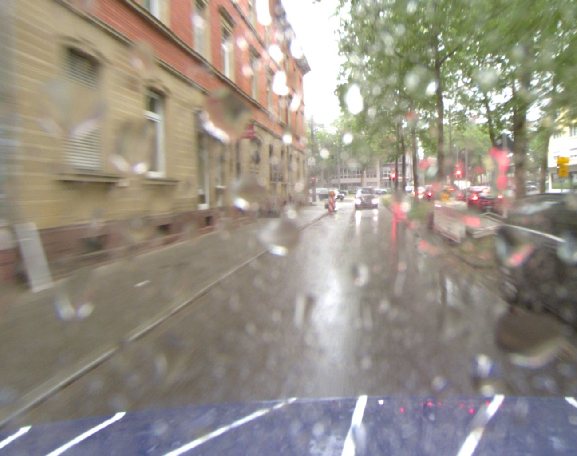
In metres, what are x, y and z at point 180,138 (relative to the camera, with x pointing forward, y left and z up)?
(11.61, 2.78, 2.47)

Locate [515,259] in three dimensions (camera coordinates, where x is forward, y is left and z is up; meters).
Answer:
(4.52, -2.77, -0.39)

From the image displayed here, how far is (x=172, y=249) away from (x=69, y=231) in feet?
11.4

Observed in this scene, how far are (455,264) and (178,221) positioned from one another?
7.13m

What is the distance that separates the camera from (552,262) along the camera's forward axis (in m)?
3.65

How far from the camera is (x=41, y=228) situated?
7035 millimetres

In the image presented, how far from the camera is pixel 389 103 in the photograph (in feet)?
99.4

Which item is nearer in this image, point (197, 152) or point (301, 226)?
point (197, 152)

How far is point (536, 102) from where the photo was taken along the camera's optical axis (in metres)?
7.41

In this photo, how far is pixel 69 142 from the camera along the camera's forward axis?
782 cm

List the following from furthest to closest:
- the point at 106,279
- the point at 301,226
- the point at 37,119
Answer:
the point at 301,226, the point at 106,279, the point at 37,119

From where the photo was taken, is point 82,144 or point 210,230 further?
point 210,230

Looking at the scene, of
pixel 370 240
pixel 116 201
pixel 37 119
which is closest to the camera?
pixel 37 119

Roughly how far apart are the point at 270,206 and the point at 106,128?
43.5 ft

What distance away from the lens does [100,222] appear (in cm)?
846

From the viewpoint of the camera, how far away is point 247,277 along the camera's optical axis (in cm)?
830

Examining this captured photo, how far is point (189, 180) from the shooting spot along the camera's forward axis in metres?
12.1

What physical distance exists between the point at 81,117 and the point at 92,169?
0.97 m

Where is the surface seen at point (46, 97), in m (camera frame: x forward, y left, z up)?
(7.05, 3.68, 2.10)

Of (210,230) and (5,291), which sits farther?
(210,230)

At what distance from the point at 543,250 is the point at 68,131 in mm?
7784

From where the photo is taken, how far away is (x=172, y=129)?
11196 mm

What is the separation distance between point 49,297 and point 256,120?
14.0m
